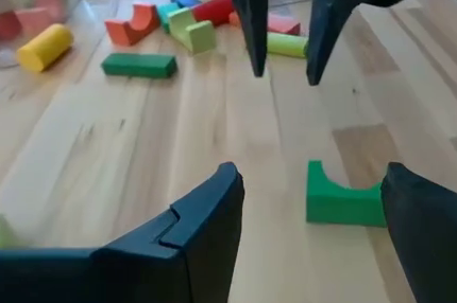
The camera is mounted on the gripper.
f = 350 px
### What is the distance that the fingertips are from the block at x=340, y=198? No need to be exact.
Measured at the fingertips, my distance to the block at x=340, y=198 is 10 centimetres.

